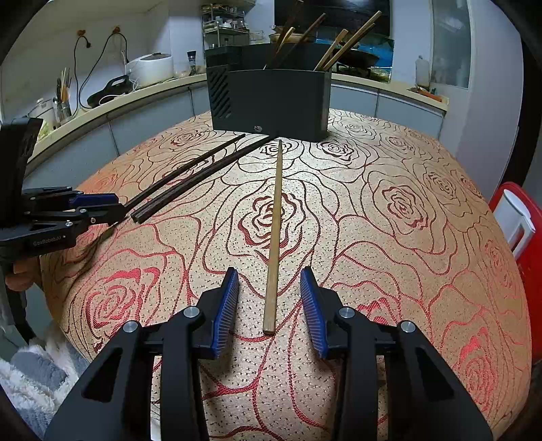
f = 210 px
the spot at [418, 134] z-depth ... 16.3 in.
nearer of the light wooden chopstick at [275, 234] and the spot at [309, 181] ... The light wooden chopstick at [275, 234].
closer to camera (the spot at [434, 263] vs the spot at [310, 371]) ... The spot at [310, 371].
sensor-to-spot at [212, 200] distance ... 7.7 in.
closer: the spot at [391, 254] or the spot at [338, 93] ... The spot at [391, 254].
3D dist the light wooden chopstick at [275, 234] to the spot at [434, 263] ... 5.4 in.
